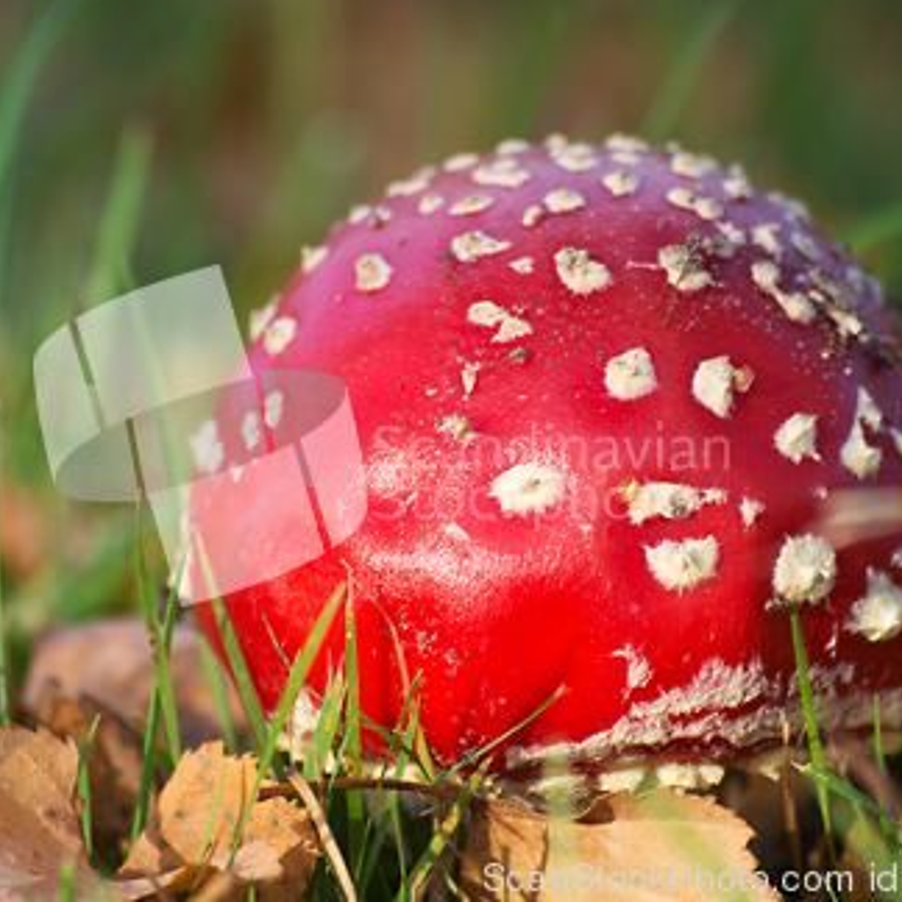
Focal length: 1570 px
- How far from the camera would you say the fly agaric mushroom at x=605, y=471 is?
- 13.3 cm.
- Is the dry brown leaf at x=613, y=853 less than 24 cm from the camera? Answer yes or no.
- Yes
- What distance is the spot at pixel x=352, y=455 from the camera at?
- 13.9 cm or so.
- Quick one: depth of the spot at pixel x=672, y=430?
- Maybe 13.4 cm.
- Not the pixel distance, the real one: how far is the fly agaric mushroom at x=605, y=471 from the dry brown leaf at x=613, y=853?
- Just about 3.3 cm.
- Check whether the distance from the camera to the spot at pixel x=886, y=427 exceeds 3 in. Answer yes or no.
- Yes
